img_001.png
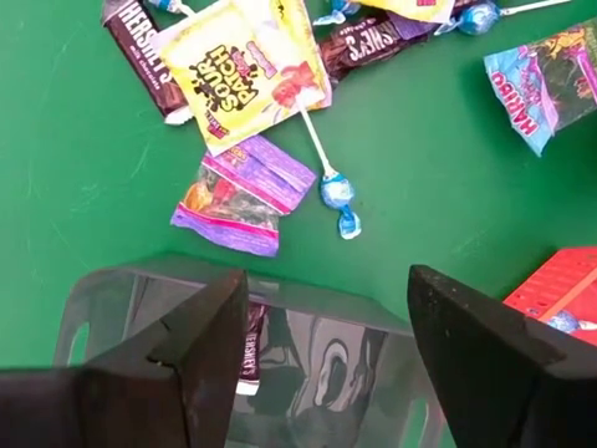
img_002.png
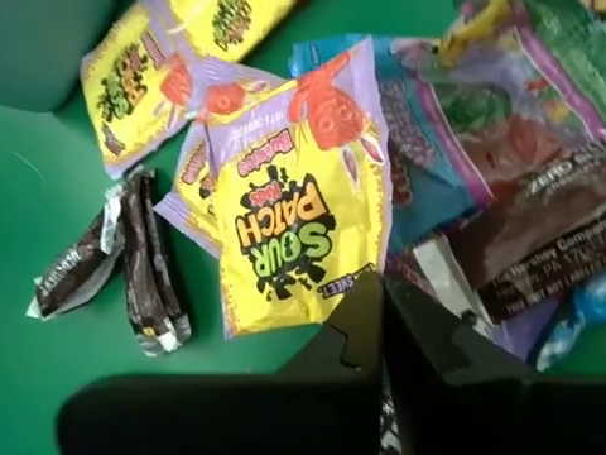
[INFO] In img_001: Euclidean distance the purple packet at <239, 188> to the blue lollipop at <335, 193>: 6 centimetres
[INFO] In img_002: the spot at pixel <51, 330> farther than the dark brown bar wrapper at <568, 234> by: 14 centimetres
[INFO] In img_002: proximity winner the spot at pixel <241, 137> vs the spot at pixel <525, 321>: the spot at pixel <525, 321>
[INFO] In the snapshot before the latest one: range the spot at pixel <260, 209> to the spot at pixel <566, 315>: 22 centimetres
